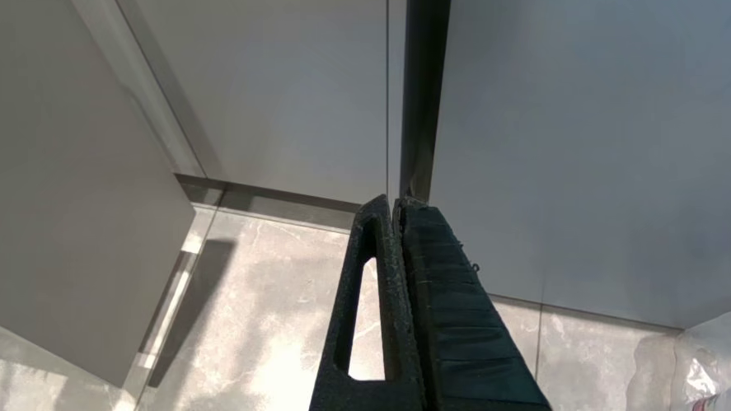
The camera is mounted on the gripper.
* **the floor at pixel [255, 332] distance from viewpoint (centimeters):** 79.6
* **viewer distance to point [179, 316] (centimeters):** 81.7
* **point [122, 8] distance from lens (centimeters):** 58.3
